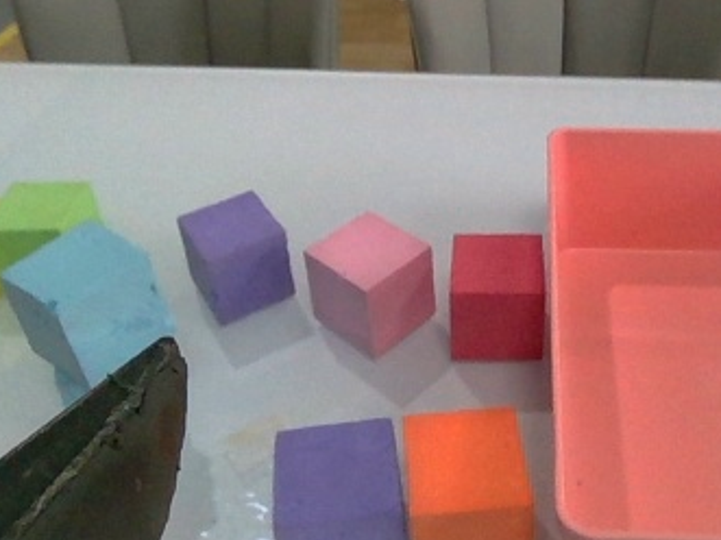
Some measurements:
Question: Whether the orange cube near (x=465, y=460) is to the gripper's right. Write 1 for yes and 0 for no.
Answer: 0

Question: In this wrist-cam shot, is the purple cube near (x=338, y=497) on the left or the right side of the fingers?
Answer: left

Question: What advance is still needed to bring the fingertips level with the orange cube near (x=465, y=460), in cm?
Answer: 22.8 cm

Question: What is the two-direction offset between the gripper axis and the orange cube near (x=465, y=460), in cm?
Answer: 1.3 cm left, 26.5 cm down

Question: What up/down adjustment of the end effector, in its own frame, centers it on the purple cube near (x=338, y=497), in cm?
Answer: 26.6 cm down

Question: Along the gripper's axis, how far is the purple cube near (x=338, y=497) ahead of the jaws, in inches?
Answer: 8.1 in

